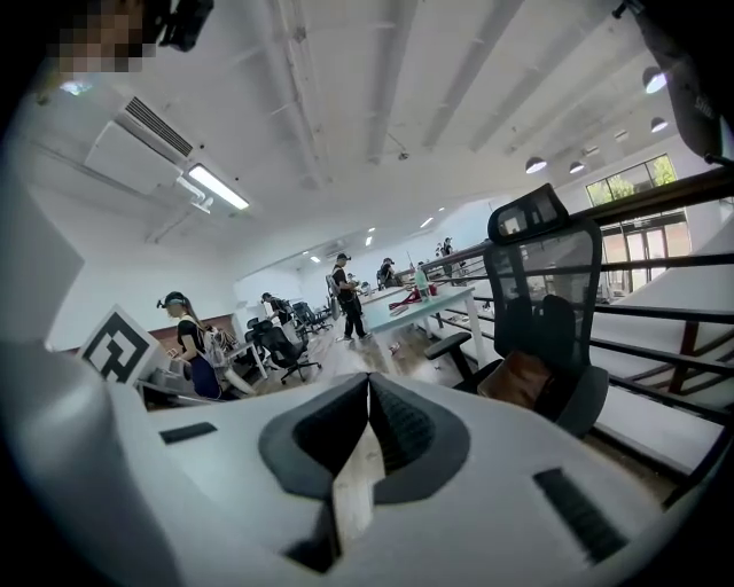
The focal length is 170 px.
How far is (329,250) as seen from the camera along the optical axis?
4862 millimetres

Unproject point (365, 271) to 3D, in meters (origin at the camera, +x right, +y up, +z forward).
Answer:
(-0.092, 0.538, 4.944)

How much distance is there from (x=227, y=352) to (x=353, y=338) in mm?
2375

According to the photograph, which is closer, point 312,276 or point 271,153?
point 271,153

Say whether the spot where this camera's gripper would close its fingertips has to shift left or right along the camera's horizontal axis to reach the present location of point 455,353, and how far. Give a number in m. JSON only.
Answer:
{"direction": "right", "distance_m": 0.402}

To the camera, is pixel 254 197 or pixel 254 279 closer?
pixel 254 197

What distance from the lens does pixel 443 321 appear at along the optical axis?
2.135 meters

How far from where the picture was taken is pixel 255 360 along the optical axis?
296.4cm

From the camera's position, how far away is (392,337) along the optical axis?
2.880 meters

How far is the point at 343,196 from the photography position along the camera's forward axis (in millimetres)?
3439

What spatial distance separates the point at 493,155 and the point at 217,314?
7.629m

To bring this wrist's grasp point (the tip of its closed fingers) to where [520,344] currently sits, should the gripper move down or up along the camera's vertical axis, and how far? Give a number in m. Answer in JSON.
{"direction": "down", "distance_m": 0.178}

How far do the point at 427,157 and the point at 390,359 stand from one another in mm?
4424

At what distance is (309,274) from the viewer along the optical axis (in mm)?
5211

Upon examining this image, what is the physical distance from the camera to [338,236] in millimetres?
3596

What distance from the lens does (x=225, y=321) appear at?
295.6 centimetres

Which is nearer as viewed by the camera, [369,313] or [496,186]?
[369,313]

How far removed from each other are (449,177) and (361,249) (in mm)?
2952

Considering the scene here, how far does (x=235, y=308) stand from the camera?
10.972 feet

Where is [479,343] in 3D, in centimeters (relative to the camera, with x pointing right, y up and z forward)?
(85.4, -41.2, 116.0)

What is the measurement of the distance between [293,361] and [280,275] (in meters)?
3.196

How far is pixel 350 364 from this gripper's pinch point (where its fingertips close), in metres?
2.504

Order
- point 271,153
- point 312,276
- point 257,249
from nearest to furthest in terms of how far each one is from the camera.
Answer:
point 271,153
point 257,249
point 312,276

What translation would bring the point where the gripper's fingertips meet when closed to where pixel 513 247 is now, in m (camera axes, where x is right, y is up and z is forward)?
(0.611, 0.232, 0.481)

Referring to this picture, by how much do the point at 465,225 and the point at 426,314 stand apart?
15.850ft

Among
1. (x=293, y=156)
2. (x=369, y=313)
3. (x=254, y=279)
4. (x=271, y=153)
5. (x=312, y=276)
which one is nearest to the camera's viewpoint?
(x=369, y=313)

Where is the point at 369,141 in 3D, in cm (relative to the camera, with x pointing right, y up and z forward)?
(2.6, 276.3, 263.7)
